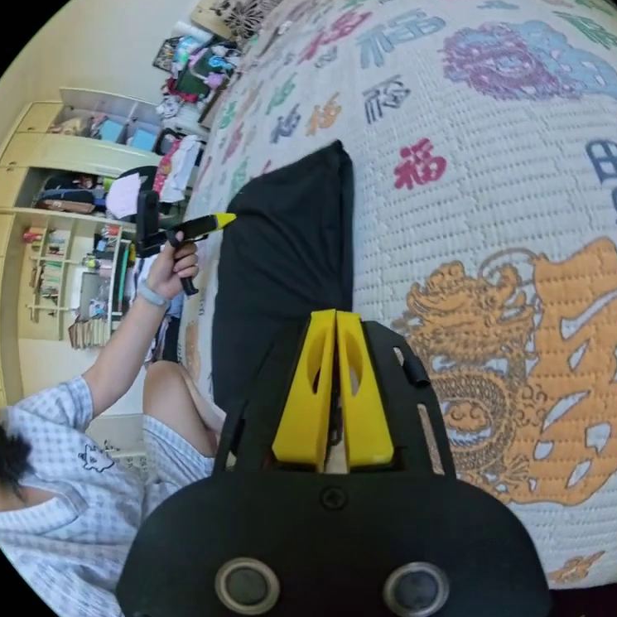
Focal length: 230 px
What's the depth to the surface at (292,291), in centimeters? 21.2
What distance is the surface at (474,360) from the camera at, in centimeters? 10.2
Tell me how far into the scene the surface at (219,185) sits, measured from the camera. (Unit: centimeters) 49.3
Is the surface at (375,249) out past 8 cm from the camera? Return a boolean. True
